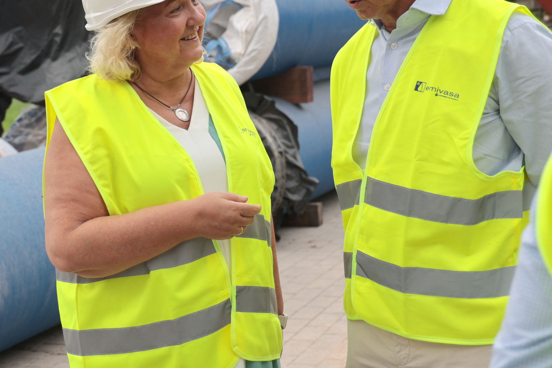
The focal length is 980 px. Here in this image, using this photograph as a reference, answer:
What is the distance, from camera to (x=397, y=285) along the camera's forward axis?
2725mm

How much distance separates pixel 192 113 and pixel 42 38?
6425 mm

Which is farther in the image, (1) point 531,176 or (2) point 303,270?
(2) point 303,270

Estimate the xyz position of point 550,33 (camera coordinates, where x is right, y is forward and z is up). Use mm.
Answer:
(751, 2803, 417)

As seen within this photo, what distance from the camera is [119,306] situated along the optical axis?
2502 mm

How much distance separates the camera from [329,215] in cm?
951

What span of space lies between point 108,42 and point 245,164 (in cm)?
51

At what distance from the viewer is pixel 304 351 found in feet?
18.9

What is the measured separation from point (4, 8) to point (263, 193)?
6.63 m

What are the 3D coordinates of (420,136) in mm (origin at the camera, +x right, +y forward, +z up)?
(378, 2675, 129)

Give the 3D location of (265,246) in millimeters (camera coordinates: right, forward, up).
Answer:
(-32, 2758, -173)

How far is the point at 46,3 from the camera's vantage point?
28.8 feet

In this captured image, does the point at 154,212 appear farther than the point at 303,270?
No

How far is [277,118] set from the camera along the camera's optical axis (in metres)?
8.24

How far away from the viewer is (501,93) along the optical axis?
2.64 meters

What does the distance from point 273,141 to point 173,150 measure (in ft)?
17.7

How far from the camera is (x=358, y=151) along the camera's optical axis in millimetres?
2887

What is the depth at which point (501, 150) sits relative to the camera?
266 cm

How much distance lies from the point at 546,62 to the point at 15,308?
365cm

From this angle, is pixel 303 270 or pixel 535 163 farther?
pixel 303 270

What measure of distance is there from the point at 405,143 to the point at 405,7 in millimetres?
404
